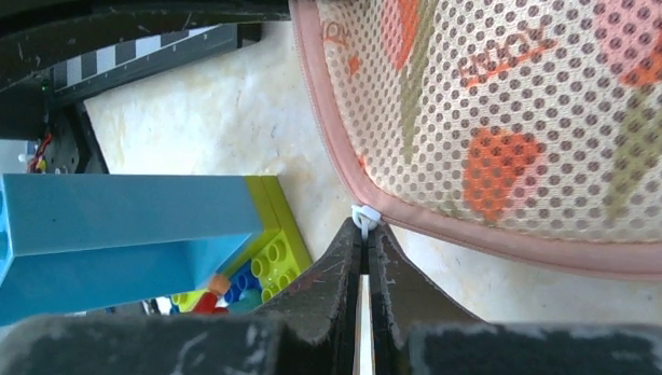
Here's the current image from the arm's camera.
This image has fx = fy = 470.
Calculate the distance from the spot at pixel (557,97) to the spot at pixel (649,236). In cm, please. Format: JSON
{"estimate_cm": 3.3}
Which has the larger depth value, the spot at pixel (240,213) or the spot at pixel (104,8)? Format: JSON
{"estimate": "spot at pixel (240,213)"}
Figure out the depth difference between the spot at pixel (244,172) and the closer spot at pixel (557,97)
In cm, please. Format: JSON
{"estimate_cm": 18.1}
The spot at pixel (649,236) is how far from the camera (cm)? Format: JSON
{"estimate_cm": 8.6}
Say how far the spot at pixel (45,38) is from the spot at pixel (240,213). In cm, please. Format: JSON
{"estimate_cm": 11.4}
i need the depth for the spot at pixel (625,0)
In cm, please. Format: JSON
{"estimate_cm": 8.2}
